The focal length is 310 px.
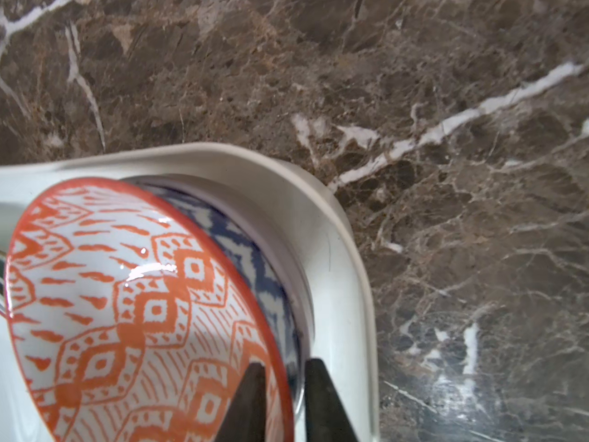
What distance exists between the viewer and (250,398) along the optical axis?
78mm

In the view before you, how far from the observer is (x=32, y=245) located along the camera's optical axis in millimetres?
110

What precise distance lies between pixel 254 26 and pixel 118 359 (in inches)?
6.25

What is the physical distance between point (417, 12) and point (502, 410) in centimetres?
18.7

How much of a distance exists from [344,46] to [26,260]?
6.21 inches

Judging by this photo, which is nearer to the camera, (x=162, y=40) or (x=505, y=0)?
(x=505, y=0)

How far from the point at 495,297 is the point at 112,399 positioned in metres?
0.176

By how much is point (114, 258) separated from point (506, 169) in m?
0.173

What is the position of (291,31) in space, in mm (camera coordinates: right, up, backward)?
(-2, 89, -148)

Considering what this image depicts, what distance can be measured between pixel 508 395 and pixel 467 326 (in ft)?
0.127

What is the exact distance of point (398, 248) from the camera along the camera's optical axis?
157mm

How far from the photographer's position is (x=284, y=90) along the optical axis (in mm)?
154

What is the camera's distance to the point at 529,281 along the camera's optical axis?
0.484 feet

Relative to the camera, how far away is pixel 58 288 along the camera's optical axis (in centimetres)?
11.9

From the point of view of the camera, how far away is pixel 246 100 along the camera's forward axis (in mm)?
159

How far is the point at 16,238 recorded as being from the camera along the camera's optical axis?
4.20 inches

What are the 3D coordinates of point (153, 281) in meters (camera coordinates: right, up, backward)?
(-0.059, -0.023, -0.127)

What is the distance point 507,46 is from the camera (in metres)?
0.131

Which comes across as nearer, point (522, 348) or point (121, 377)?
point (121, 377)

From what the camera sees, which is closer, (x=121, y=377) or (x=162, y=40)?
(x=121, y=377)

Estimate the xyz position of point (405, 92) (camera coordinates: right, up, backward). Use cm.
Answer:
(5.2, 5.7, -14.3)
